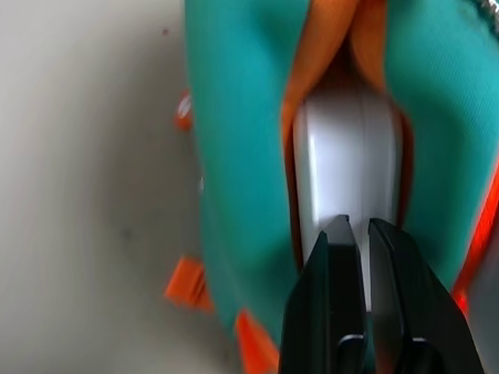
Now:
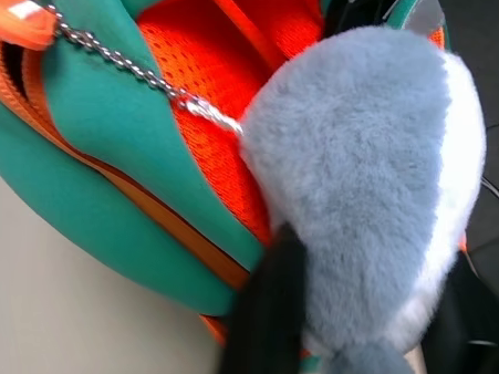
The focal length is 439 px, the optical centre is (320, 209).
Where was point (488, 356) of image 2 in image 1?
on the gripper
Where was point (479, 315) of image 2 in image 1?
on the gripper
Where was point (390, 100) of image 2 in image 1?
out of view
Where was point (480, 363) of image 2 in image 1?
on the gripper
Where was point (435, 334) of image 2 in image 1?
on the gripper
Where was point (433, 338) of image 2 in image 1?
on the gripper
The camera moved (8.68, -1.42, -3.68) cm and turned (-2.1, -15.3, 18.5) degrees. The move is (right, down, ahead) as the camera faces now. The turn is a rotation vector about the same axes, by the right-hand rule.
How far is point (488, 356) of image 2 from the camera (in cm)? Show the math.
Same point in image 1: it moves with the camera, so can't triangulate
Estimated depth ≈ 8.0 cm
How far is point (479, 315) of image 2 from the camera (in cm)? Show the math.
Same point in image 1: it moves with the camera, so can't triangulate
Estimated depth ≈ 8.6 cm
